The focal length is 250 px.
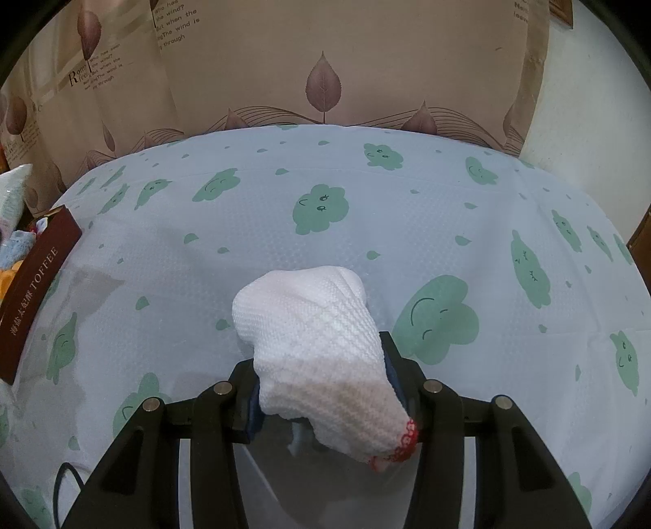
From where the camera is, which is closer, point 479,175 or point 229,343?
point 229,343

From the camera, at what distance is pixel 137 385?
10.7cm

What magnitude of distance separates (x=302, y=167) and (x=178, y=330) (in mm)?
199

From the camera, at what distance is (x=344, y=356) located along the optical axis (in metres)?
0.079

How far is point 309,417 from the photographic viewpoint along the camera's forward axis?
7.2cm

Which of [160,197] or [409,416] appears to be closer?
[409,416]

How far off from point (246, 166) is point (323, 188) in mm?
106

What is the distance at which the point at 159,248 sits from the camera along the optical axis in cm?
17.9

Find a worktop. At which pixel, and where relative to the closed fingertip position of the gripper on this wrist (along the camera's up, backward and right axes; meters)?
(407, 244), offset (0.059, -0.041, 0.057)

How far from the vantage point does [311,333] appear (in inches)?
3.33

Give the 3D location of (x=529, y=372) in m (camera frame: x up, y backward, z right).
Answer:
(-0.057, -0.104, 0.121)

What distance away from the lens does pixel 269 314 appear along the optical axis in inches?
3.67

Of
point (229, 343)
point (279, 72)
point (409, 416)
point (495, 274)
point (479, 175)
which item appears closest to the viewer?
point (409, 416)

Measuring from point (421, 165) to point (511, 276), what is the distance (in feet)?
0.532

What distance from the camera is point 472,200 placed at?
0.208m

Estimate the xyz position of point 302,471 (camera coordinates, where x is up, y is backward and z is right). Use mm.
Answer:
(-88, -87, -10)

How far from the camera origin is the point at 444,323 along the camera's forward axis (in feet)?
0.427

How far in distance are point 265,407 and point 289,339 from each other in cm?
2.6
